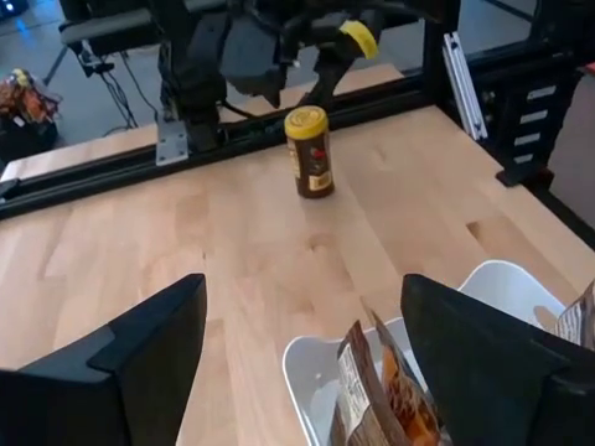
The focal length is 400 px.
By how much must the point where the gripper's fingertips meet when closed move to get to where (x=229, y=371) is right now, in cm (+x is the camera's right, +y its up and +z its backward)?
(-6.5, -11.7, -25.7)

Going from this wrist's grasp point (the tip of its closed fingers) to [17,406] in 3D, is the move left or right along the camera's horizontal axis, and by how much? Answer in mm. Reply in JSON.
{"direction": "left", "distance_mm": 29}

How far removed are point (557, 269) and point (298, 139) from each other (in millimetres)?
290

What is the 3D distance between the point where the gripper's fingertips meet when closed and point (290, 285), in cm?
32.2

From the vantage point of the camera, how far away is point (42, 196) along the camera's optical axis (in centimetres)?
58.9

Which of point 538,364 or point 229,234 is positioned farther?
point 229,234

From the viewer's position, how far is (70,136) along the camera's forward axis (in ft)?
8.158

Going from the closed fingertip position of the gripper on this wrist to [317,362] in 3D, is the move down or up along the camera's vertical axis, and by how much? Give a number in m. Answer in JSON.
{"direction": "down", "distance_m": 0.087}

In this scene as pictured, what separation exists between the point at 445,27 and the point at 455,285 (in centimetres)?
36.7

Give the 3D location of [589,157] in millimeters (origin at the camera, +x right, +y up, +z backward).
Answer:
(1137, 254, -1644)

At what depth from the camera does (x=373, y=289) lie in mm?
411

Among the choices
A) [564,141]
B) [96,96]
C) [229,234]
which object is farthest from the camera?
[96,96]

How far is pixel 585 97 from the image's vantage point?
193.9 centimetres

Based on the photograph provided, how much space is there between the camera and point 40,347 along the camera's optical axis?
0.411 meters

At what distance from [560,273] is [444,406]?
0.377 meters

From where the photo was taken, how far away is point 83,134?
248.4 centimetres

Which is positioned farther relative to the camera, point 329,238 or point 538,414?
point 329,238

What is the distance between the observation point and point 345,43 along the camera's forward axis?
1.149 feet

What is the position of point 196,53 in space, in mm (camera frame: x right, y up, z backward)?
(-101, 168, -393)

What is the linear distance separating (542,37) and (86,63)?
0.880 m

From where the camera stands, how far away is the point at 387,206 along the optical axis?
494 millimetres

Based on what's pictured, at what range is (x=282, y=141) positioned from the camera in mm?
617

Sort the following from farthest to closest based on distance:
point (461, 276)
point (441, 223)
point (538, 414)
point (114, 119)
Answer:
point (114, 119) > point (441, 223) > point (461, 276) > point (538, 414)

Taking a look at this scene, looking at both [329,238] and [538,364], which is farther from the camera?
[329,238]

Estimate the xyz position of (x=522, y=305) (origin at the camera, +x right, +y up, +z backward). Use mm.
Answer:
(171, -63, -317)

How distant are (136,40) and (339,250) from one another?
2.123 feet

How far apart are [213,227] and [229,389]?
0.710 ft
